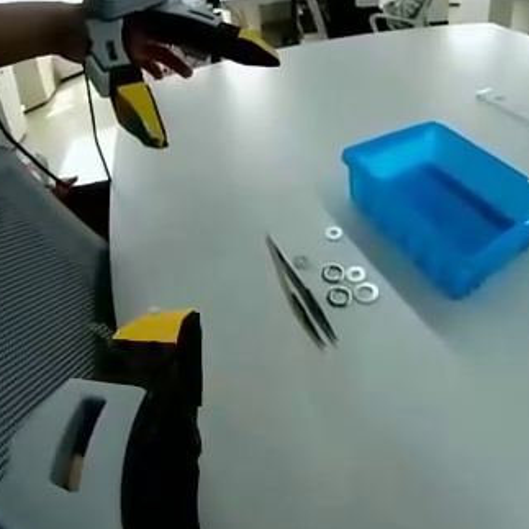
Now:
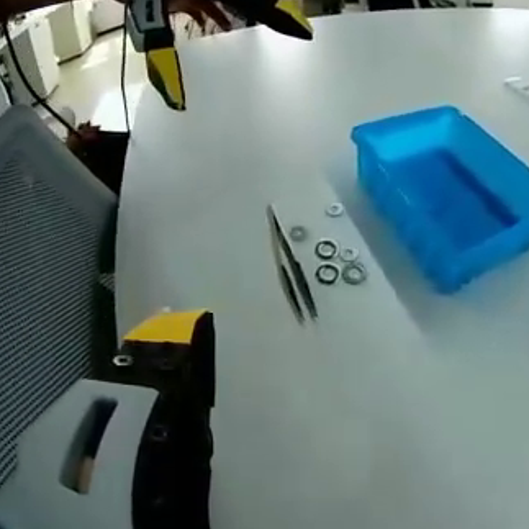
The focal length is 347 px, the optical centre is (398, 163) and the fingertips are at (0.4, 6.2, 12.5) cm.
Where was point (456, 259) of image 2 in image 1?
[464, 266]
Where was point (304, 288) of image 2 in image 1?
[318, 313]
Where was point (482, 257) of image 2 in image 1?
[487, 261]
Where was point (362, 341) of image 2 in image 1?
[384, 357]
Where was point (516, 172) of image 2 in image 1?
[507, 178]
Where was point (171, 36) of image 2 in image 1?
[138, 73]
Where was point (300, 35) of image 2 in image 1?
[268, 63]
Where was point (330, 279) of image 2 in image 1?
[341, 301]
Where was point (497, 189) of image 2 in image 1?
[488, 196]
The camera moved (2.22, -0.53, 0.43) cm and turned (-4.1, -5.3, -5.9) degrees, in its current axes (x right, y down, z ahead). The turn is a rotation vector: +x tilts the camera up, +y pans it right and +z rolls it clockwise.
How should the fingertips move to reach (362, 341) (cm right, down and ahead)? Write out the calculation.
Match in image 1: (384, 357)
Lens distortion: significant, but it mostly cancels in the depth
Corrected for the turn = (384, 357) rotated by (4.1, 5.3, 5.9) degrees = (398, 325)
Disparity in x = 398 - 362 = 36 px
Pixels from centre = 398 - 398 = 0 px
Depth = (focal length * move right - pixels from centre * move ahead) / disparity = (347 * 2.22 - 0 * 0.43) / 36 = (770.34 - 0) / 36 = 770.34 / 36 = 21.4 cm
Right of the camera ~ -2.5 cm
Down from the camera ~ 12.2 cm
From the fingertips = (right, down, depth) - fingertips = (-2.5, 12.2, 21.4) - (0.4, 6.2, 12.5) = (-2.9, 6.0, 8.9) cm
Between the fingers? no
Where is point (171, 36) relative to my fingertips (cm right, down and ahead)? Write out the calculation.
Match in image 1: (138, 73)
Lens distortion: too large to triangulate
Depth by eye ~ 20.4 cm
Right of the camera ~ -16.9 cm
Down from the camera ~ -9.4 cm
From the fingertips = (right, down, depth) - fingertips = (-16.9, -9.4, 20.4) - (0.4, 6.2, 12.5) = (-17.3, -15.6, 7.9) cm
Between the fingers? no
